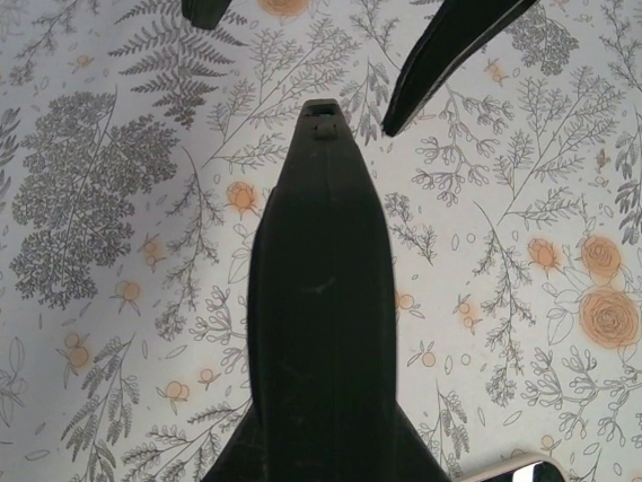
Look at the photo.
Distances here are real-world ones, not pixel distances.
**Quick check: how far is the point at (x=10, y=55) from the point at (x=519, y=245)? Reply in plain English.**
Estimated: 38.7 cm.

**Which sits in front relative to the camera, the point at (x=213, y=436) or the point at (x=10, y=55)? Reply in plain English.**
The point at (x=213, y=436) is closer to the camera.

**Does the point at (x=378, y=428) sit beyond the 10 cm mark from the camera? True or false?**
false

